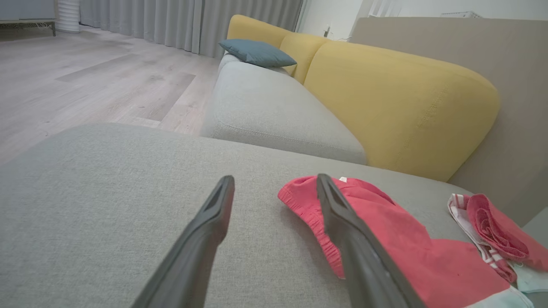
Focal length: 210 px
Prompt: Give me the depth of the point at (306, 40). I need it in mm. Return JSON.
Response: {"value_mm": 1710}

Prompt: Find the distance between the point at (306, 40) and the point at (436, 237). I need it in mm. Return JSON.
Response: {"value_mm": 1789}

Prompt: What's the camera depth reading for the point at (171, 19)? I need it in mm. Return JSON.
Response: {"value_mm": 2970}

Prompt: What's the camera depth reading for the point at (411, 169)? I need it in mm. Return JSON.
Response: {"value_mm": 694}

